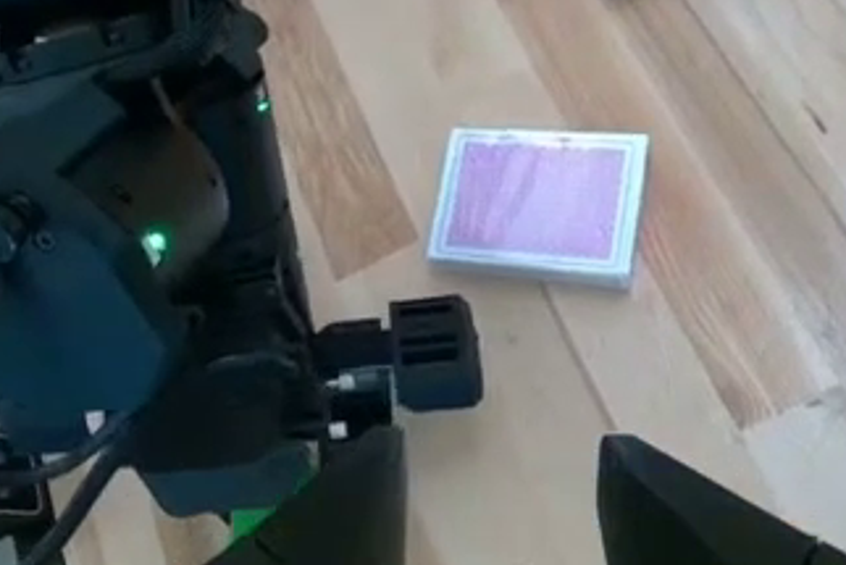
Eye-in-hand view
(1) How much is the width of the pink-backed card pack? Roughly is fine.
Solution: 9 cm
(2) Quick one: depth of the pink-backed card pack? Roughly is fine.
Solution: 38 cm
